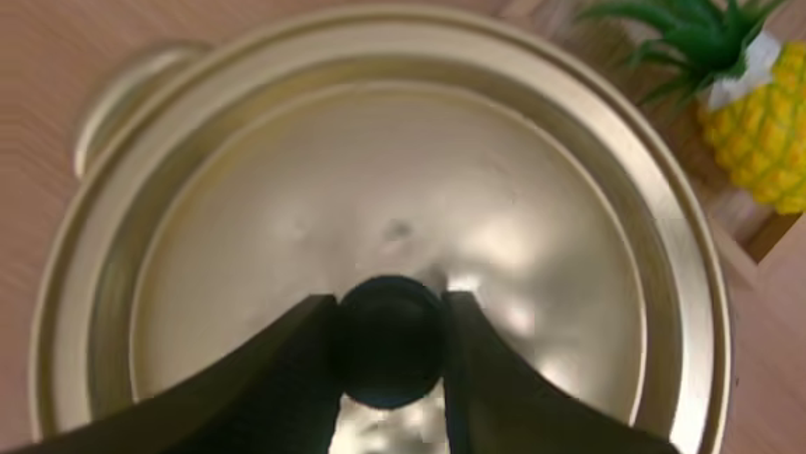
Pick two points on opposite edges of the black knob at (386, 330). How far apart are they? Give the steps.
True size ≈ 3.0 cm
Opposite edges: (386, 276), (386, 409)
Apparent size = 409 - 276 = 133 px
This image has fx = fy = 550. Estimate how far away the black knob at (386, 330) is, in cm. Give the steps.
Depth = focal length × true size / apparent size = 550 × 3.0 / 133 = 12.4 cm
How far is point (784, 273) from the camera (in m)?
0.26
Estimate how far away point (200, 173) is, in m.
0.14
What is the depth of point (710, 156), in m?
0.25
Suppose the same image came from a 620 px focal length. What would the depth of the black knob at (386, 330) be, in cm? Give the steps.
Depth = focal length × true size / apparent size = 620 × 3.0 / 133 = 14.0 cm
